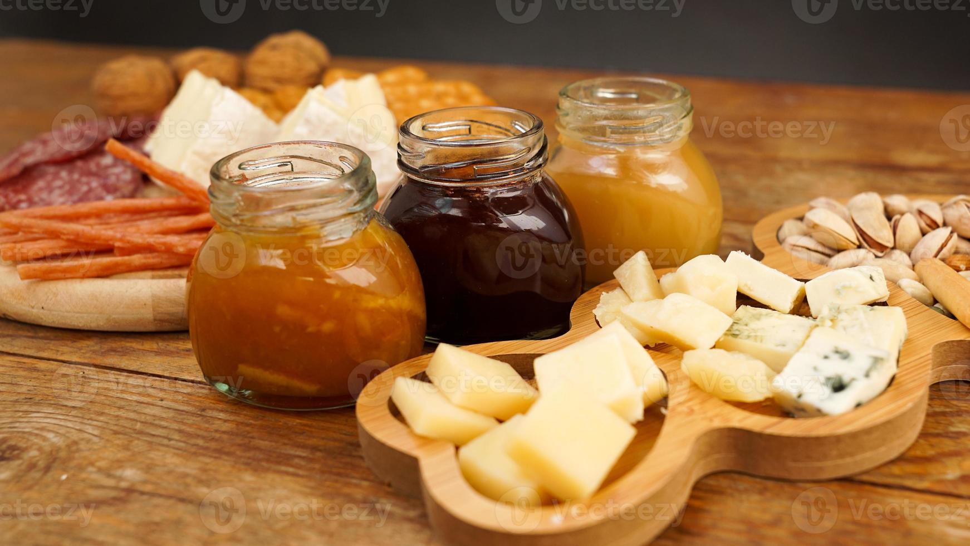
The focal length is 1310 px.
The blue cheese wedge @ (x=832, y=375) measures 3 cm across.
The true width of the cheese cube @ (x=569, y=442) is 3 cm.
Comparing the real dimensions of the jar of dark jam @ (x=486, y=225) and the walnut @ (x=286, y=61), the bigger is the jar of dark jam.
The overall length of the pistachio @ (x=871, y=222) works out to 2 cm.
